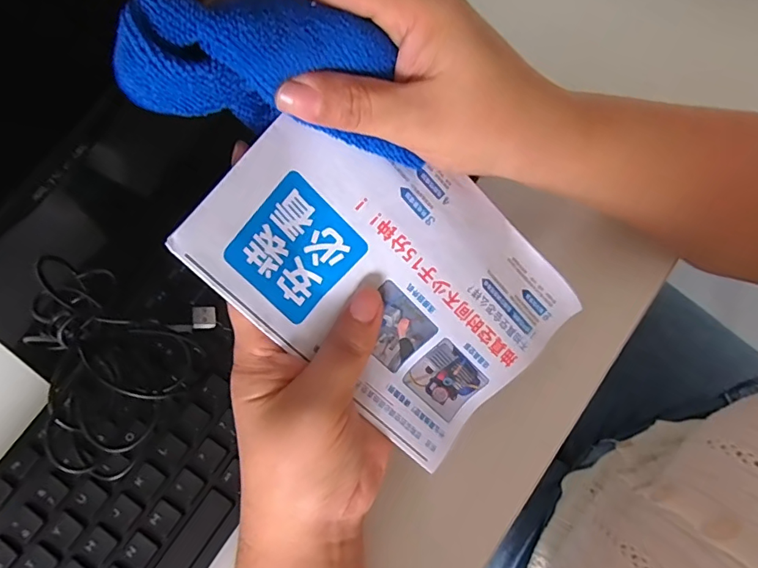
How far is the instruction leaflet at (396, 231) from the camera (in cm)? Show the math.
Opposite edges: (249, 147), (508, 382)
True span ≈ 15.6 cm
Span in pixels = √((508 − 249)² + (382 − 147)²) = 350 px
Focal length ≈ 490 px
Distance from the camera = focal length × true span / span in pixels = 490 × 15.6 / 350 = 21.8 cm
